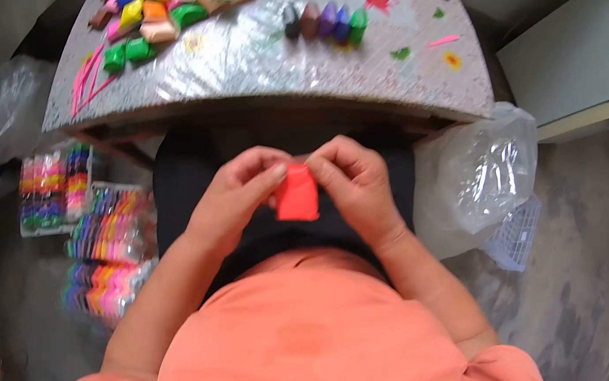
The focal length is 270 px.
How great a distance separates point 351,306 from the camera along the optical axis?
0.222 m

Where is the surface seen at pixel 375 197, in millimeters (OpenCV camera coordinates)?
(71, 6, 266)

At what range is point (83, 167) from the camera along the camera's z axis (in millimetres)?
752

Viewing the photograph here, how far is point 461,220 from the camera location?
626 millimetres

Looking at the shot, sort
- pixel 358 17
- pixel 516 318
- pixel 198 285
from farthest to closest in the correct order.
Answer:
pixel 516 318
pixel 358 17
pixel 198 285

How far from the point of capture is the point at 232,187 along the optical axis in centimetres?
26.8

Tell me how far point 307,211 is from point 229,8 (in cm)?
40.7

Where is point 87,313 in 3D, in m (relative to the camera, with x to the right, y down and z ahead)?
(-0.574, 0.303, 0.488)

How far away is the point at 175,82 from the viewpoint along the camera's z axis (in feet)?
1.244

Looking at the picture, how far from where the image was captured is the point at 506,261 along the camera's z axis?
1138 millimetres

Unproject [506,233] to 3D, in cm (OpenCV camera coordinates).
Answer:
(113.1, 20.6, 119.7)

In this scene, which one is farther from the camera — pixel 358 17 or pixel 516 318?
pixel 516 318

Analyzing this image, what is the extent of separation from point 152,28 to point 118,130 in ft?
0.970

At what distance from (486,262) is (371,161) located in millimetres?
1315

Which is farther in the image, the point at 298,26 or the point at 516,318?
the point at 516,318

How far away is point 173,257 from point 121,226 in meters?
0.551

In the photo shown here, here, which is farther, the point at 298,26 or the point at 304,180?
the point at 298,26

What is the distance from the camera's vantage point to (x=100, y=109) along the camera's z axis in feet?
1.186

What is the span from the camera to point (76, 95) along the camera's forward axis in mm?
353

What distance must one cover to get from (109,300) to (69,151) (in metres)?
0.687

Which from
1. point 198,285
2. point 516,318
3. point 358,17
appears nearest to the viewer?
point 198,285

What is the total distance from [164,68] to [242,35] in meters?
0.141

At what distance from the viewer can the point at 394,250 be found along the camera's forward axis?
0.909ft
